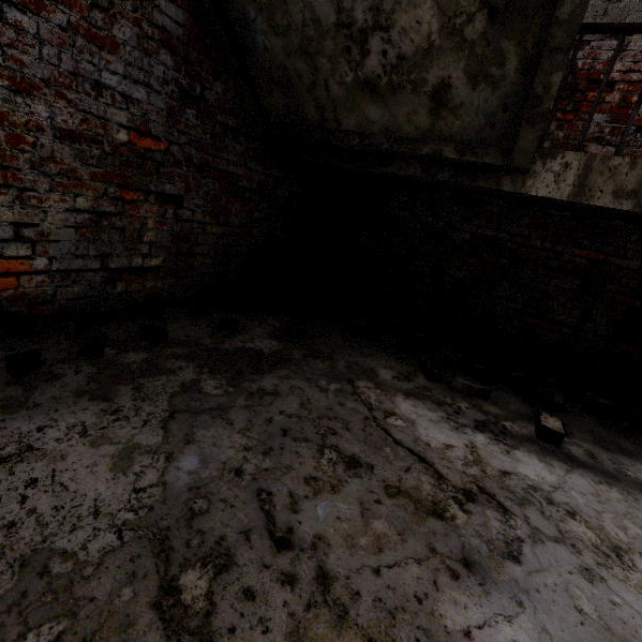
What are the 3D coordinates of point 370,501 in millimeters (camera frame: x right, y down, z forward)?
(197, 719, 1354)

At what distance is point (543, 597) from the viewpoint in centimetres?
112

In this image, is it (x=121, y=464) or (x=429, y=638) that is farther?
(x=121, y=464)

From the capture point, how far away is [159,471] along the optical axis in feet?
4.20

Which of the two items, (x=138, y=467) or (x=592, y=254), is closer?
(x=138, y=467)

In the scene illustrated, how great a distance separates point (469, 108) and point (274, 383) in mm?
2229

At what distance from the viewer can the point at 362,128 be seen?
2854mm

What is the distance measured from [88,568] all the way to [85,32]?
260 cm

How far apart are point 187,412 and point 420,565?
117cm

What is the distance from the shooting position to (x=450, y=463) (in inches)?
66.7

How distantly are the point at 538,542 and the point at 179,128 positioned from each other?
10.8 feet

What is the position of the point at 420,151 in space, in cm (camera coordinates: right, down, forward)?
(78, -133, 271)

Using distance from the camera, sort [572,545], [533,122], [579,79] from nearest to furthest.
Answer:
1. [572,545]
2. [533,122]
3. [579,79]

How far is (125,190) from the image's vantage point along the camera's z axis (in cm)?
243

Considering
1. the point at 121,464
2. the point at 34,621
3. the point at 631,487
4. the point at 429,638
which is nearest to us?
the point at 34,621

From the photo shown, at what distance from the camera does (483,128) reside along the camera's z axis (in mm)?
2394

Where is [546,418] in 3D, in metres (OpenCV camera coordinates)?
(1.46, 0.63, 2.20)

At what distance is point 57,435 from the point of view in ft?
4.40

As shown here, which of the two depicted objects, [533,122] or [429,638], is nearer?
[429,638]

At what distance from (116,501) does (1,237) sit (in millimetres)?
1705

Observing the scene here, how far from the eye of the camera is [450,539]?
126 cm

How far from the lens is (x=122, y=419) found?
150 centimetres

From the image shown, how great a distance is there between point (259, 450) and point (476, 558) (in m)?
0.91
